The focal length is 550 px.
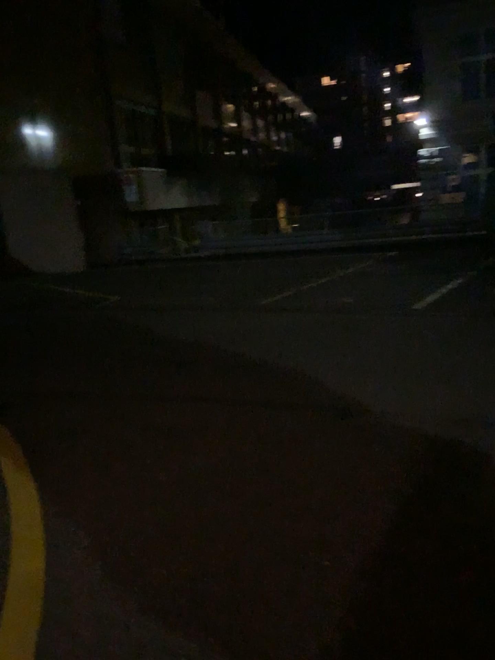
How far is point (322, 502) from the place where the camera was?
2828mm

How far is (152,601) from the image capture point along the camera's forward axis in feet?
7.15

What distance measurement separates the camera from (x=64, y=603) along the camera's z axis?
2.19 m

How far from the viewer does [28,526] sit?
9.12 ft

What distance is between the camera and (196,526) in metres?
2.69

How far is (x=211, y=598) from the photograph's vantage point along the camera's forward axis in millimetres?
2172

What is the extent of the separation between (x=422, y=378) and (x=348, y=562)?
2591 millimetres

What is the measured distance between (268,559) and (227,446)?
1265 millimetres

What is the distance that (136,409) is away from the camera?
177 inches

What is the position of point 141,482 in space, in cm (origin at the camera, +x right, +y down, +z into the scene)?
(-61, 92, 318)

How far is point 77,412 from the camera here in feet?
14.9

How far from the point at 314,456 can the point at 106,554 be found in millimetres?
1395

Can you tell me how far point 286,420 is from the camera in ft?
13.1

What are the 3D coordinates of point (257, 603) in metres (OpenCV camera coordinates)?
(0.04, 1.09, 2.13)

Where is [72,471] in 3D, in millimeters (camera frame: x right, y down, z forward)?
(-1071, 917, 3383)
